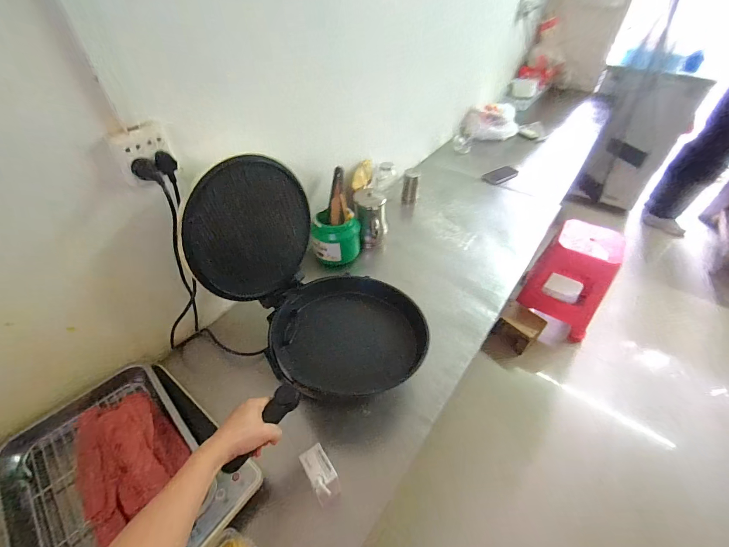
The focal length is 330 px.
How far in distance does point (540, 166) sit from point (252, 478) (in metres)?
1.629

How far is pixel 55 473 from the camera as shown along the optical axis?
57.5 centimetres

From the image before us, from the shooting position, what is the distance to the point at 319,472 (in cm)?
53.0

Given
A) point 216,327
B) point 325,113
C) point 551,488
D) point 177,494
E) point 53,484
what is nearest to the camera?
point 177,494

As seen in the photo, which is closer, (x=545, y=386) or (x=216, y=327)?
(x=216, y=327)

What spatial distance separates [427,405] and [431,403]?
0.040 ft

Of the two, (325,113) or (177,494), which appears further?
(325,113)

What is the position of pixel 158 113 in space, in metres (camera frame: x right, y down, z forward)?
(-0.366, -0.283, 0.579)

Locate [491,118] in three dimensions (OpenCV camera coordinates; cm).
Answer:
(65.6, -80.2, 168.9)

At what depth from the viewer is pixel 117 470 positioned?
0.536 meters

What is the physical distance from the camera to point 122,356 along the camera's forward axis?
2.395ft

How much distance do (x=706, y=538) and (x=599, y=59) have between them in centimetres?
259.1

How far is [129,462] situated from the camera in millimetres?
545

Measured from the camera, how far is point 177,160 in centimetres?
62.1

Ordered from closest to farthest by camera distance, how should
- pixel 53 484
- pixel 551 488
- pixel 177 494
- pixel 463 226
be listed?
pixel 177 494
pixel 53 484
pixel 463 226
pixel 551 488

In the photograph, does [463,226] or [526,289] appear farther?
[526,289]

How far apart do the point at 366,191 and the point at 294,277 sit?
0.376 metres

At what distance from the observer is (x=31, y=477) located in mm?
562

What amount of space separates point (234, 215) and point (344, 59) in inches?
29.66

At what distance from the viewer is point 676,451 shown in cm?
152.2

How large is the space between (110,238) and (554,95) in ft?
9.097

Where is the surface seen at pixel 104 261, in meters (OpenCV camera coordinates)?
(-0.506, -0.023, 0.634)

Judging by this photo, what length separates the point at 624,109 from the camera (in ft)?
6.584
